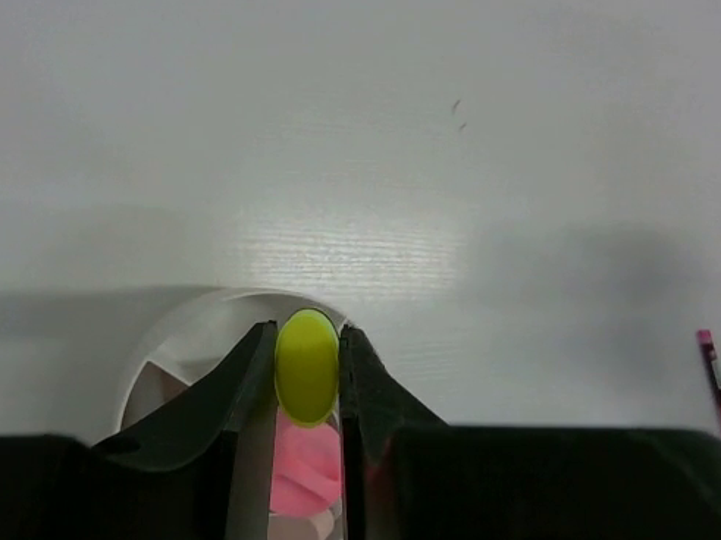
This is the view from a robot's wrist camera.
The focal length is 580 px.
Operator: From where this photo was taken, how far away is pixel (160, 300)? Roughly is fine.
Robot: 357 mm
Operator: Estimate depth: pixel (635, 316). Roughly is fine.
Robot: 528 mm
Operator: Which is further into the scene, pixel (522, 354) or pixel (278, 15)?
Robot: pixel (522, 354)
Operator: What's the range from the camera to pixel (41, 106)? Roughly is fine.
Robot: 327 mm
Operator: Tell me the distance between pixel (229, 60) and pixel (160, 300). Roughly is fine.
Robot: 163 mm
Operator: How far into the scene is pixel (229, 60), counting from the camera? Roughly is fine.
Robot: 373 mm
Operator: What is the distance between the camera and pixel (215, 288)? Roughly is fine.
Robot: 371 mm
